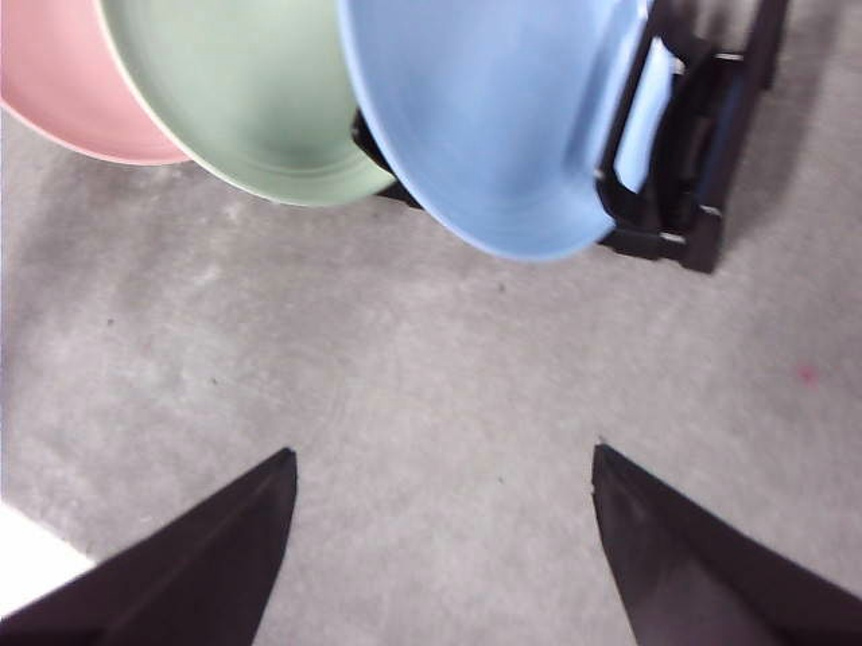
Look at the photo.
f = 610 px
1. Please give the horizontal and the vertical move that line up the jaws with the green plate seen at (240, 80).
left: 110 mm; up: 74 mm
2. To reach the pink plate seen at (63, 88), how far do I go left or right, up or down, forward or back?
left: 242 mm; up: 70 mm; forward: 314 mm
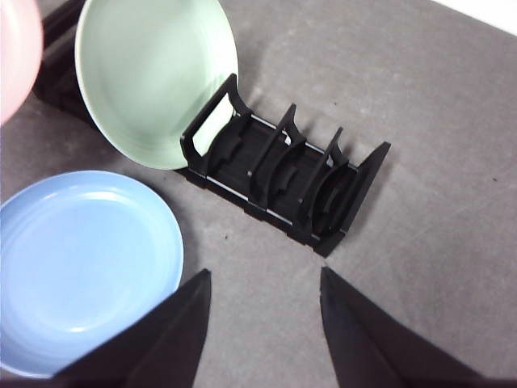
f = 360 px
3. Please give the horizontal and the vertical move that line up the jaws with the pale green plate seen at (153, 58).
left: 116 mm; up: 65 mm
4. To reach the pink plate seen at (22, 31), how far do I go left or right, up or down, forward or back?
left: 184 mm; up: 86 mm; forward: 197 mm
